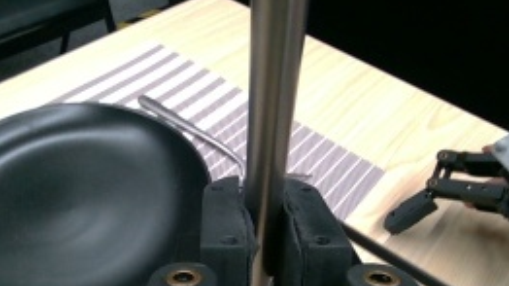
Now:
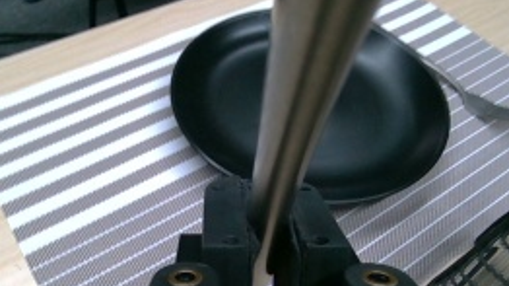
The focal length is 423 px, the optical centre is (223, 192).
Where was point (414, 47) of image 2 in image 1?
[194, 122]
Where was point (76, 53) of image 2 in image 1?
out of view
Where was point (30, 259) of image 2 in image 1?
out of view
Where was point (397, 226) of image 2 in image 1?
out of view
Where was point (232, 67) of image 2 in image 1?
out of view
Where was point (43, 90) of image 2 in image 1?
out of view
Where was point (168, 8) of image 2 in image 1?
out of view
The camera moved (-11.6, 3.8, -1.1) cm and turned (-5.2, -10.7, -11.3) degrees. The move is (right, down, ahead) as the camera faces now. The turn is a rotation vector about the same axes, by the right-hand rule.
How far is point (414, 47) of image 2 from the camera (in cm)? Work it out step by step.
Match in image 1: (194, 122)
Lens distortion: small
Corrected for the turn = (194, 122) rotated by (5.2, 10.7, 11.3) degrees = (292, 85)
Shift in x = 292 - 414 = -122 px
Pixels from centre = 292 - 223 = 69 px
Depth = (focal length * move right - pixels from centre * move ahead) / shift = (423 * (-11.6) - 69 * (-1.1)) / (-122) = (-4906.8 - (-75.9)) / (-122) = -4830.9 / (-122) = 39.6 cm
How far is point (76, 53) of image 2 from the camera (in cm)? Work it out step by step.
Match in image 1: out of view, so can't triangulate
Estimated depth ≈ 37.7 cm
